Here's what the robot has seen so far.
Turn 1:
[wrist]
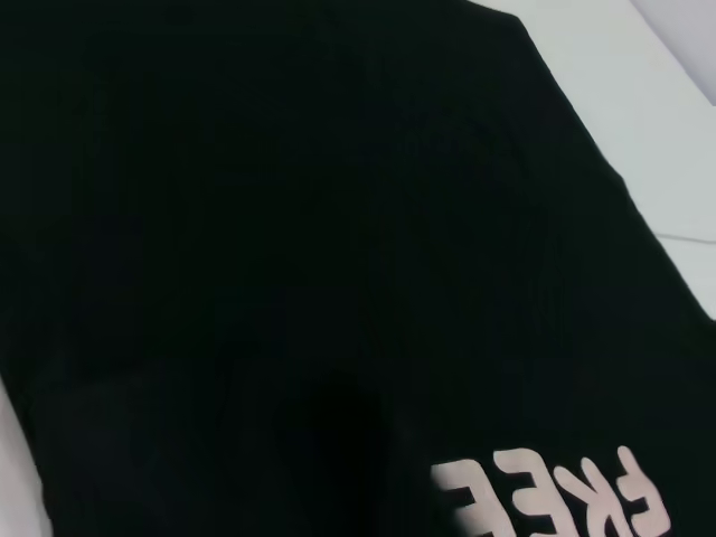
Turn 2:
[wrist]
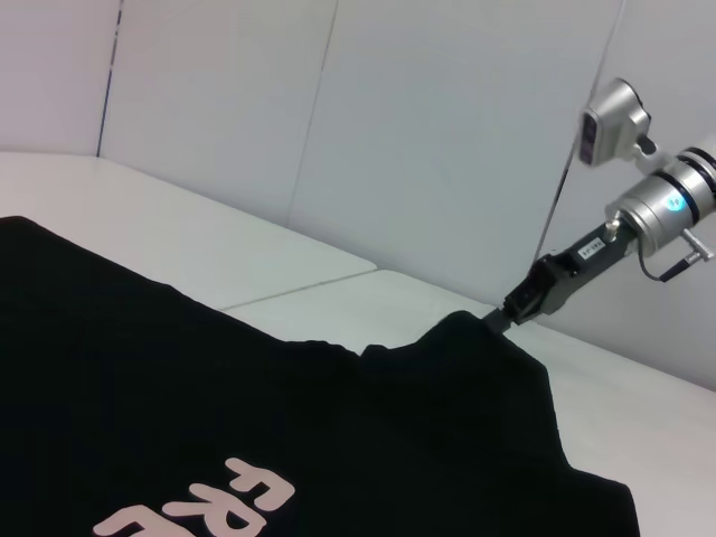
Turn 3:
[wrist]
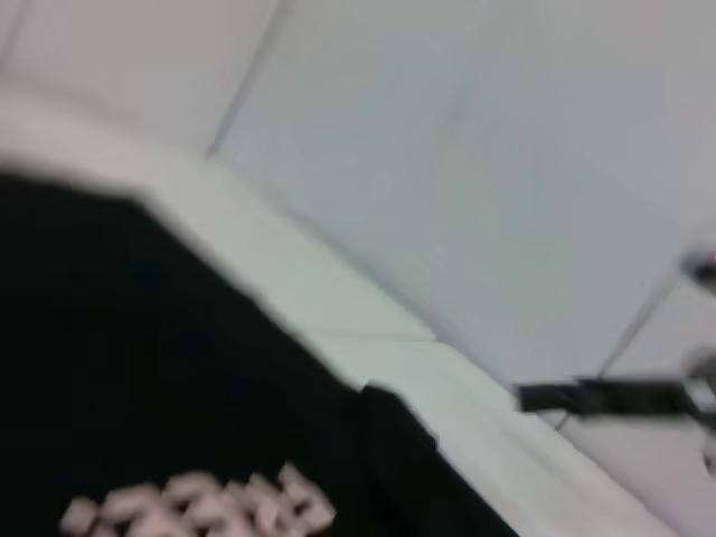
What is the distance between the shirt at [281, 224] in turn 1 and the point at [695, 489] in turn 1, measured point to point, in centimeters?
26.9
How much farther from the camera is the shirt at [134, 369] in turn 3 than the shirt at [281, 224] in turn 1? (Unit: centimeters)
9.3
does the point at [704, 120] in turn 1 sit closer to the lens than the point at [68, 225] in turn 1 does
no
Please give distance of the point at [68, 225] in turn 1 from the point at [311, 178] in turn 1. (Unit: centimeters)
13.7
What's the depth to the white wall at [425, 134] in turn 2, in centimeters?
89.4
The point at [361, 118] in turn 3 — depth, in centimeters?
104.6
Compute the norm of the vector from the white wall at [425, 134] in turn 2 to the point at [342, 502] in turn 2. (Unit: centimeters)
60.3
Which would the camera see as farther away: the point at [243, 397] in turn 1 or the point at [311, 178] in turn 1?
point at [311, 178] in turn 1
